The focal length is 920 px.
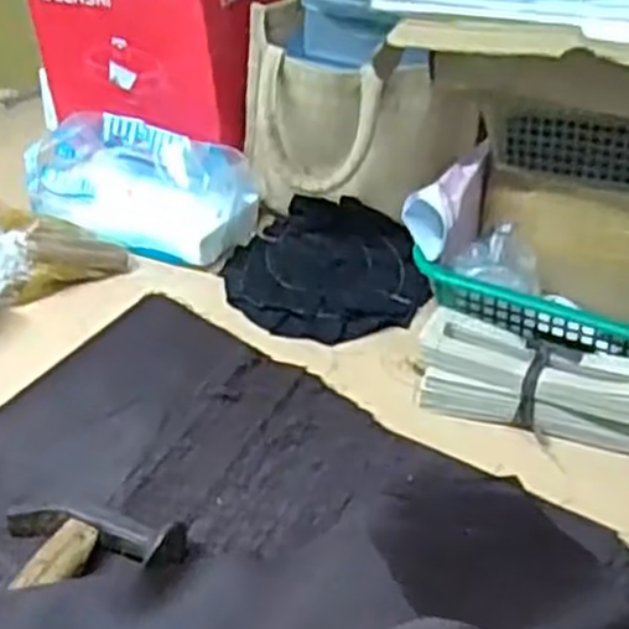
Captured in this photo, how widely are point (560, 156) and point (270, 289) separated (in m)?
0.280

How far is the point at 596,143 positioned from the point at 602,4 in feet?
0.382

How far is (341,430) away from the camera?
0.660 meters

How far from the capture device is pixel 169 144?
0.836 metres

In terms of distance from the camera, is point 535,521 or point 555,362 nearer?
point 535,521

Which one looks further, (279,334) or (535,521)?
(279,334)

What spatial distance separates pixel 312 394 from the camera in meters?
0.685

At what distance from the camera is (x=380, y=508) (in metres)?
0.611

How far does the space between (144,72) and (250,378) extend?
1.369ft

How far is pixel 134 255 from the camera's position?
0.866 meters

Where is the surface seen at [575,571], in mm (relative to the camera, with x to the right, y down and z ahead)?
(155, 154, 573)

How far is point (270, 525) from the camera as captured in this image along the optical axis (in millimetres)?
595

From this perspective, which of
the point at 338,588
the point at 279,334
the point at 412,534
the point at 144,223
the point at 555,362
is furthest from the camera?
the point at 144,223

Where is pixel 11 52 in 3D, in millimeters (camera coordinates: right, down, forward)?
(-418, -362, 1239)

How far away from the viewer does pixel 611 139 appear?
0.667 m

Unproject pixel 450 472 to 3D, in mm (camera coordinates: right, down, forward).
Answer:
(91, 107, 639)

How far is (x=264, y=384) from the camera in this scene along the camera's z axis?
0.683m

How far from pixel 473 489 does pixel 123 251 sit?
41.2 centimetres

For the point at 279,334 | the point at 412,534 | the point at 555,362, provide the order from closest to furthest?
the point at 412,534
the point at 555,362
the point at 279,334

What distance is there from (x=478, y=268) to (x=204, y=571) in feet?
1.054

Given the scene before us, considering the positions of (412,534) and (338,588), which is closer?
(338,588)

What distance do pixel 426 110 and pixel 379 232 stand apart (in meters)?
0.126

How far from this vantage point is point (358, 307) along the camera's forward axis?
31.83 inches
